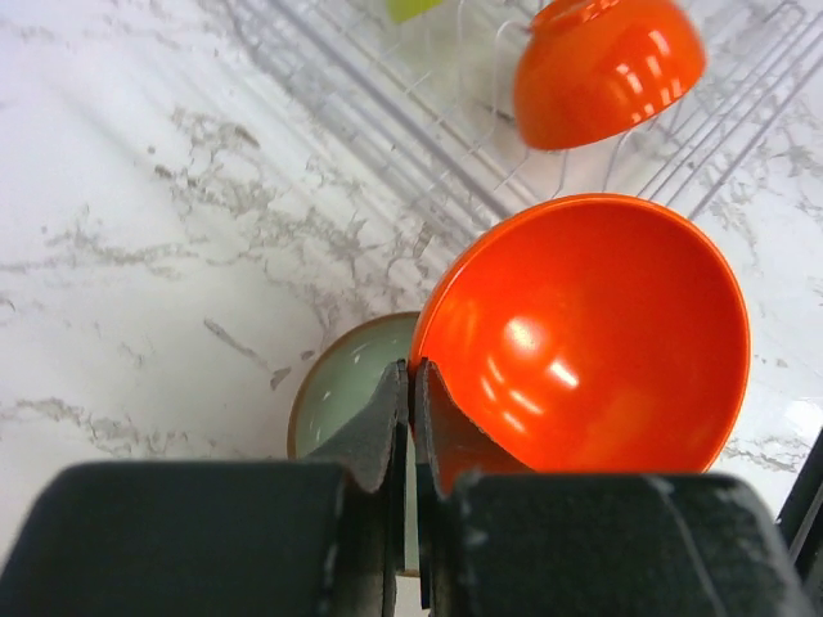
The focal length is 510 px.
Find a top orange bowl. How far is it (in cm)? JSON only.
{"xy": [605, 64], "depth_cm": 26.0}
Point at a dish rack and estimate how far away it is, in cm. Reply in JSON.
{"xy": [416, 90], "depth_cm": 36.4}
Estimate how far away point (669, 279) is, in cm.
16.7
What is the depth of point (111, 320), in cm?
29.6
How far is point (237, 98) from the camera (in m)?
0.342
